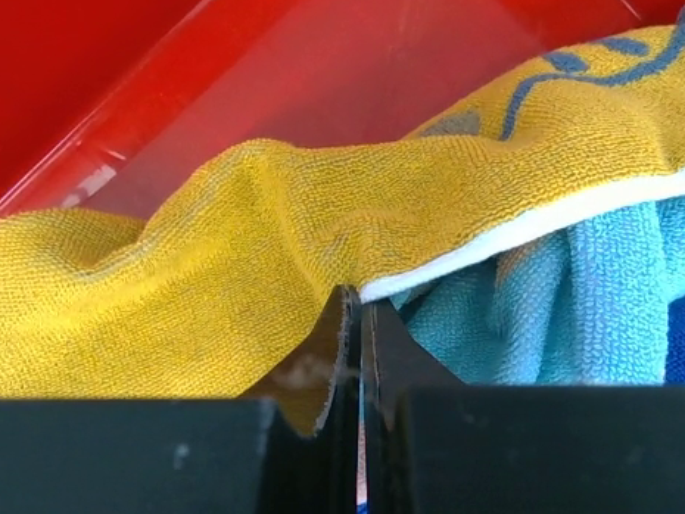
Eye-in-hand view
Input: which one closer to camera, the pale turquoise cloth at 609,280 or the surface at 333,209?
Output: The pale turquoise cloth at 609,280 is in front.
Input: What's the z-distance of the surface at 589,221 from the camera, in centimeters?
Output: Somewhere near 13.3 centimeters.
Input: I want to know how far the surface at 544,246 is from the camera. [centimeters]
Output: I'd say 14.0 centimeters.
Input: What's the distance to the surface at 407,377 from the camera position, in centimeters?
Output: Depth: 9.0 centimeters.
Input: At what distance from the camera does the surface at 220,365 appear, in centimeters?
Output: It's about 17.9 centimeters away.
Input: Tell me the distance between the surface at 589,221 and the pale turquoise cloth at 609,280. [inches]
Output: Somewhere around 0.6 inches.
